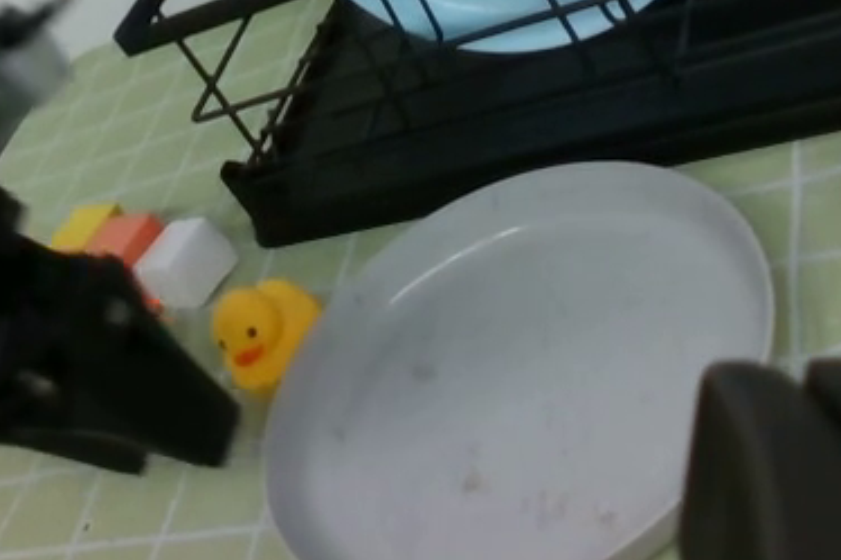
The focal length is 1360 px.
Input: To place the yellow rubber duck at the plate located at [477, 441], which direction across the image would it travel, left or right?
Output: Right.
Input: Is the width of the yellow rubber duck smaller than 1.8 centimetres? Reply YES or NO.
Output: NO.
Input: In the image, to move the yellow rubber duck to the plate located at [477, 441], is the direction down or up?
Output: Down.
